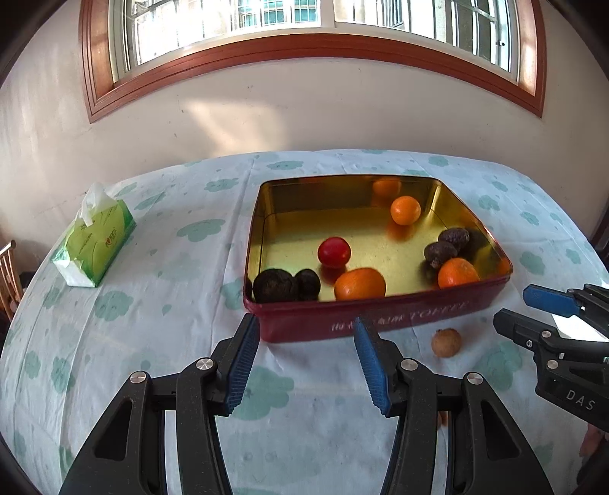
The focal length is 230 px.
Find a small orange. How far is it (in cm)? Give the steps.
Location: (360, 282)
Opposite edges: (334, 285), (384, 281)
Size in pixels = sqrt((384 - 334)**2 + (285 - 281)**2) = 50 px
Actual size ~ 3.9 cm
Depth = focal length * actual size / size in pixels = 230 * 3.9 / 50 = 17.9 cm
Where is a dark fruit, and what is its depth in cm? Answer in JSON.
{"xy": [440, 251], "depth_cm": 19.9}
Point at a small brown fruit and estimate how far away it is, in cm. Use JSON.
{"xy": [445, 341], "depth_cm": 14.6}
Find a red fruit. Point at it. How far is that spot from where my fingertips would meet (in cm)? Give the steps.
Where the fingertips would meet: at (305, 318), depth ~ 13.1 cm
Red fruit: at (333, 253), depth ~ 21.3 cm
Forward = object depth - fingertip depth = 21.3 - 13.1 = 8.2 cm
Right of the fingertips ~ 2.5 cm
Down from the fingertips ~ -3.9 cm
Total distance = sqrt(forward**2 + right**2 + down**2) = sqrt(8.2**2 + 2.5**2 + (-3.9)**2) = 9.4 cm
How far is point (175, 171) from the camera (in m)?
0.44
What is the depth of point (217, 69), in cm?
40.3
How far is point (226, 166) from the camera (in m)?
0.43
